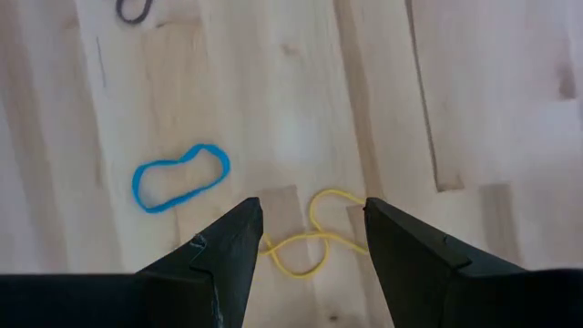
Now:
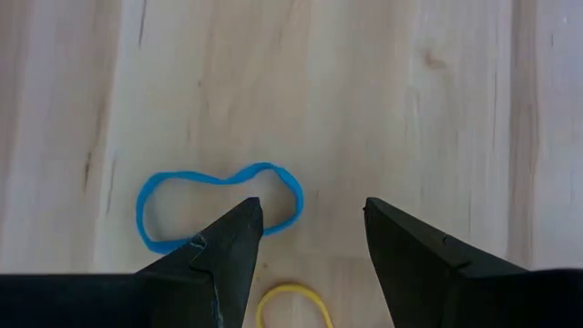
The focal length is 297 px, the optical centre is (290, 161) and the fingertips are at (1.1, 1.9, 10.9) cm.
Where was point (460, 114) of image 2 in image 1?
[314, 82]
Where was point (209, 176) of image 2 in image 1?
[169, 160]
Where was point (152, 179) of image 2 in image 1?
[137, 170]
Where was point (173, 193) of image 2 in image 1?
[152, 176]
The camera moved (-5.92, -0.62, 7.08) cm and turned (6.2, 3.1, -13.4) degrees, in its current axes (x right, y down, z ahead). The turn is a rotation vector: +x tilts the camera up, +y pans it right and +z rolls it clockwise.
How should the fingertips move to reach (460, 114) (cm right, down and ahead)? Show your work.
In image 1: (314, 82)
Lens distortion: small
With the camera's turn undone = (314, 82) rotated by (-6.2, -3.1, 13.4) degrees = (311, 121)
Parallax in x = 311 − 460 = -149 px
Pixels from centre = 311 − 290 = 21 px
Depth = (focal length × move right − pixels from centre × move ahead) ÷ parallax = (297 × (-5.92) − 21 × 7.08) ÷ (-149) = (-1758.24 − 148.68) ÷ (-149) = -1906.92 ÷ (-149) = 12.8 cm
Right of the camera = (x − centre x) × depth ÷ focal length = (460 − 290) × 12.8 ÷ 297 = 7.3 cm
Down from the camera = (y − centre y) × depth ÷ focal length = (114 − 161) × 12.8 ÷ 297 = -2.0 cm
From the fingertips = (right, down, depth) − fingertips = (7.3, -2.0, 12.8) − (1.1, 1.9, 10.9) = (6.2, -3.9, 1.9) cm
If I closed now, would that point be between the fingertips? no
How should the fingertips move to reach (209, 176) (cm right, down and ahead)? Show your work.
In image 1: (169, 160)
Lens distortion: small
With the camera's turn undone = (169, 160) rotated by (-6.2, -3.1, 13.4) degrees = (150, 162)
Parallax in x = 150 − 209 = -59 px
Pixels from centre = 150 − 290 = -140 px
Depth = (focal length × move right − pixels from centre × move ahead) ÷ parallax = (297 × (-5.92) − (-140) × 7.08) ÷ (-59) = (-1758.24 − (-991.2)) ÷ (-59) = -767.04 ÷ (-59) = 13.0 cm
Right of the camera = (x − centre x) × depth ÷ focal length = (209 − 290) × 13.0 ÷ 297 = -3.5 cm
Down from the camera = (y − centre y) × depth ÷ focal length = (176 − 161) × 13.0 ÷ 297 = 0.7 cm
From the fingertips = (right, down, depth) − fingertips = (-3.5, 0.7, 13.0) − (1.1, 1.9, 10.9) = (-4.6, -1.2, 2.1) cm
If I closed now, would that point be between the fingertips? no
